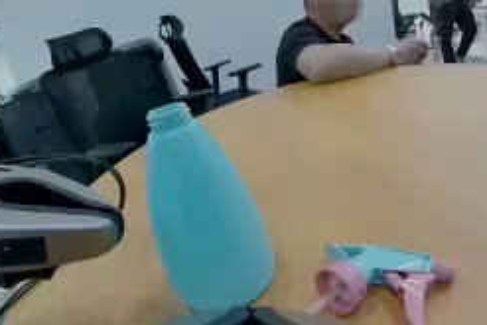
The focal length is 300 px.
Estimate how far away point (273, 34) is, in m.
2.699
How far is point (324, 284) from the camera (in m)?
0.180
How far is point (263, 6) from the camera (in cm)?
257.6
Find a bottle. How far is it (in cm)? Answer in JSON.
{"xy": [200, 217], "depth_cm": 18.5}
